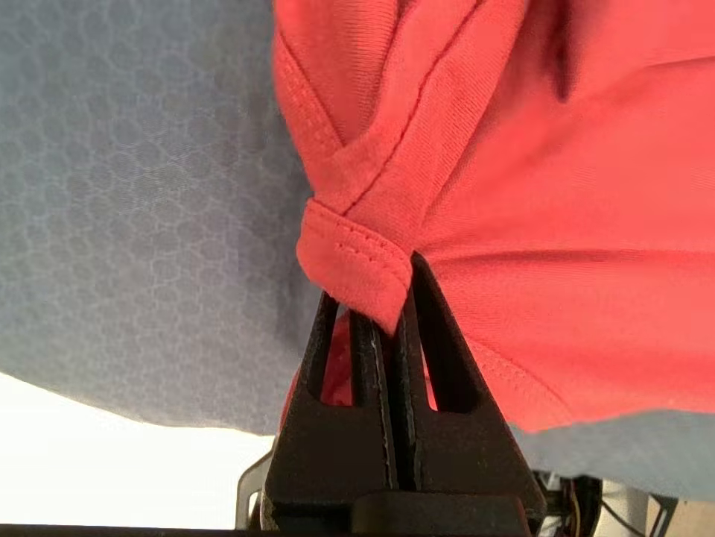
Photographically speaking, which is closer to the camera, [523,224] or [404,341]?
[404,341]

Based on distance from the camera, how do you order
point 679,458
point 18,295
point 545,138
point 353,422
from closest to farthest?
point 353,422 < point 545,138 < point 18,295 < point 679,458

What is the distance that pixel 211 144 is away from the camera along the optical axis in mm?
129

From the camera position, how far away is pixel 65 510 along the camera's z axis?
2.706 ft

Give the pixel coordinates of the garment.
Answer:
(356, 260)

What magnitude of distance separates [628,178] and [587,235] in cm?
1.8

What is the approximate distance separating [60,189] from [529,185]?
13.1cm

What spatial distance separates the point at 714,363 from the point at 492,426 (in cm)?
11.7

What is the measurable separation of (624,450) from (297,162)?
0.181 metres

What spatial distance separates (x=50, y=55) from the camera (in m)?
0.123

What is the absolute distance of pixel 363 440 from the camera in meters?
0.078

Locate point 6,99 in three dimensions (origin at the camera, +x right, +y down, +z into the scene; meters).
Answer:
(-0.097, -0.047, 0.130)

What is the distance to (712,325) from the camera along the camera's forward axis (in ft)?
0.491

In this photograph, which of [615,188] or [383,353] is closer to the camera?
[383,353]

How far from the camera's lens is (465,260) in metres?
0.137

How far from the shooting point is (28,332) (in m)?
0.162

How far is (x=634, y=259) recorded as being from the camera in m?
0.140

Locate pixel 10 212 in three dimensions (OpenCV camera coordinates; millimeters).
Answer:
(-105, -17, 142)
